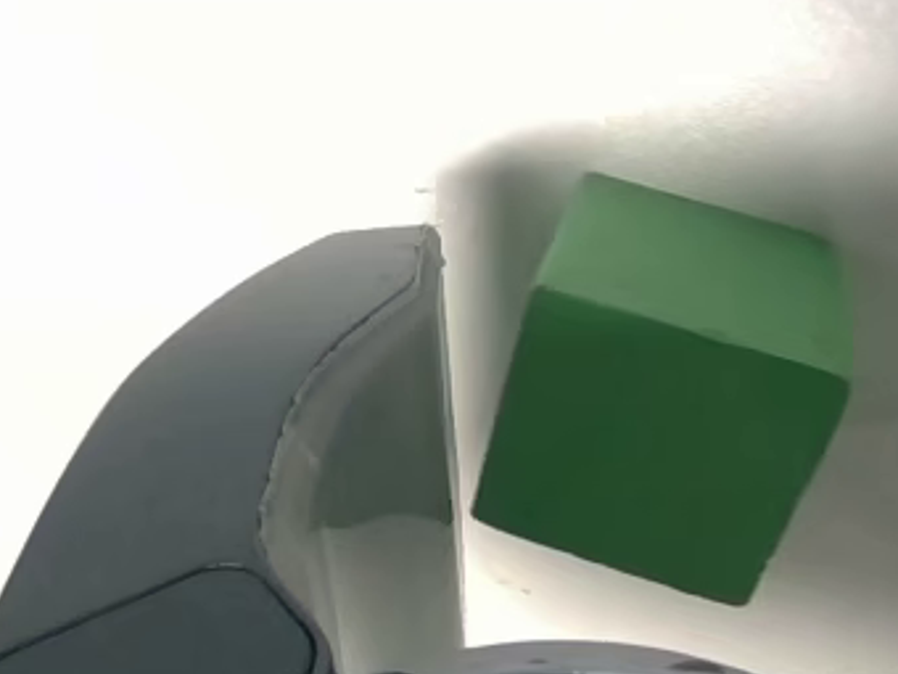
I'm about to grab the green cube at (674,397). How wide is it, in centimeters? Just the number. 3.9
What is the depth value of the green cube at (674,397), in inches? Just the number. 5.0
